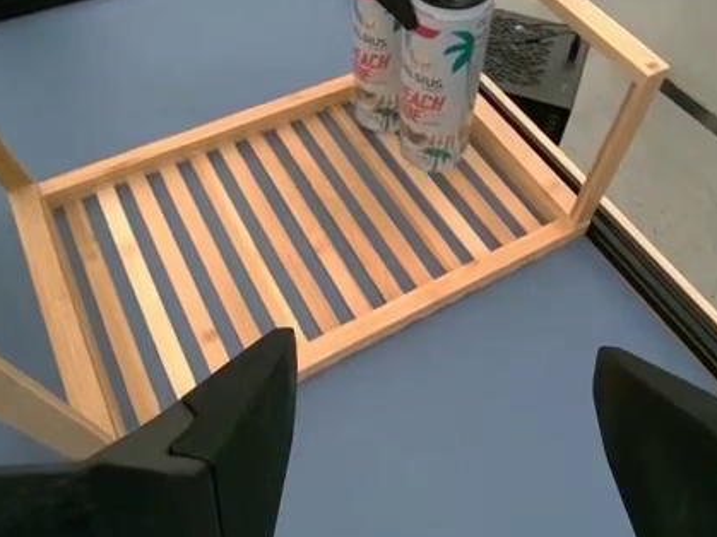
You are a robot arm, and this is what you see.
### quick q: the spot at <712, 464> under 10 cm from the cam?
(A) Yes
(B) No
(A)

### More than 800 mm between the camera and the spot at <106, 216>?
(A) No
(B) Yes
(A)

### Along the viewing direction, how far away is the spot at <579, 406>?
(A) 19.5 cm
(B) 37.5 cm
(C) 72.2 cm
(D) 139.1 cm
(B)

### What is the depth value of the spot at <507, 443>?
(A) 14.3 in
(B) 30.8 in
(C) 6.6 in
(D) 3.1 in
(A)

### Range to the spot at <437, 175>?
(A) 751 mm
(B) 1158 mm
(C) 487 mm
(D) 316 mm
(C)

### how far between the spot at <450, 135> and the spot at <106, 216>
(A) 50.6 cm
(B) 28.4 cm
(B)

